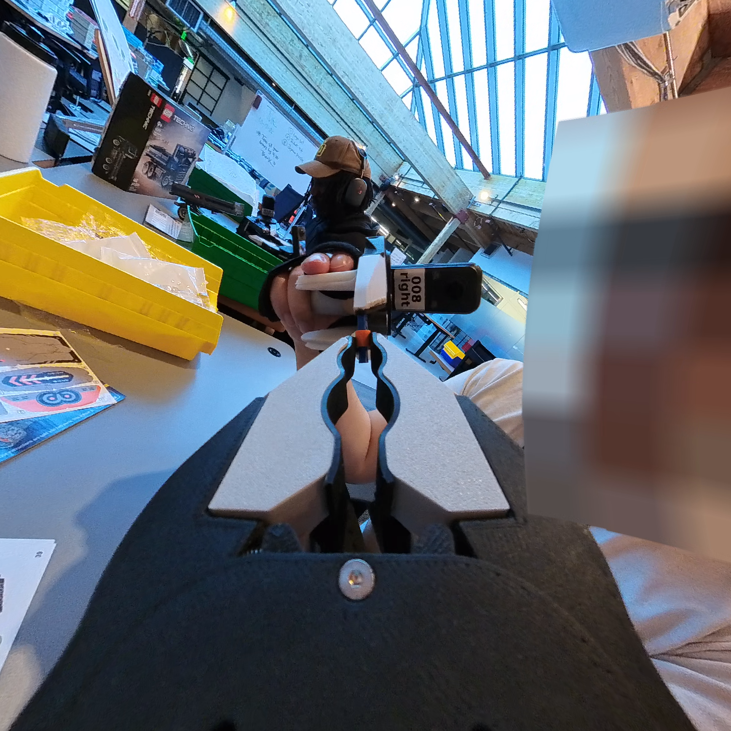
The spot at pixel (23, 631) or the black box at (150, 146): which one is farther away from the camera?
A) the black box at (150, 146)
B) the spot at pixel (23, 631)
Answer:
A) the black box at (150, 146)
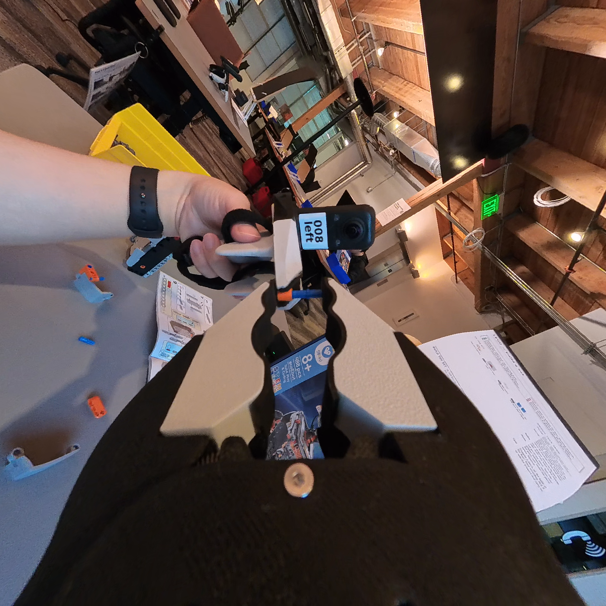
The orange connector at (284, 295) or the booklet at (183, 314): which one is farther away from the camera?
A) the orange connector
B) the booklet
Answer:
B) the booklet
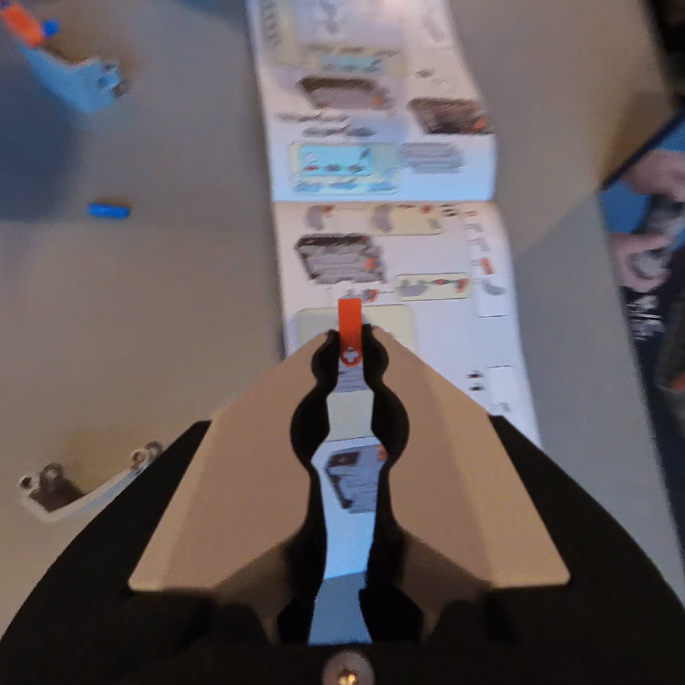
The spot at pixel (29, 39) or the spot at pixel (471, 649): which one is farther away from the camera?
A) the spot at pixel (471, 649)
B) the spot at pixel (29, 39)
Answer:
B) the spot at pixel (29, 39)
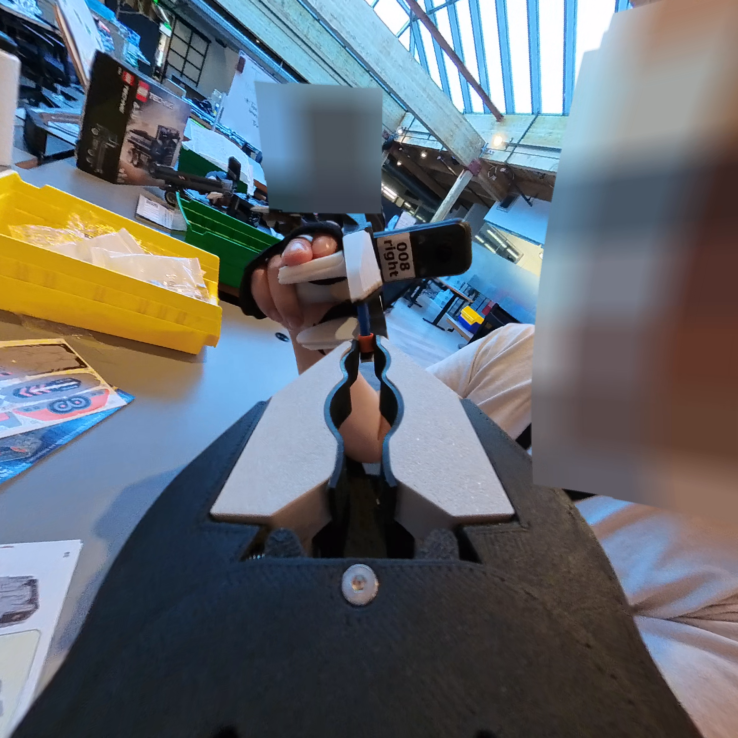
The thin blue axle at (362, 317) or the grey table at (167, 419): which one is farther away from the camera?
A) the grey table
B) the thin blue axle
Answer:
A) the grey table
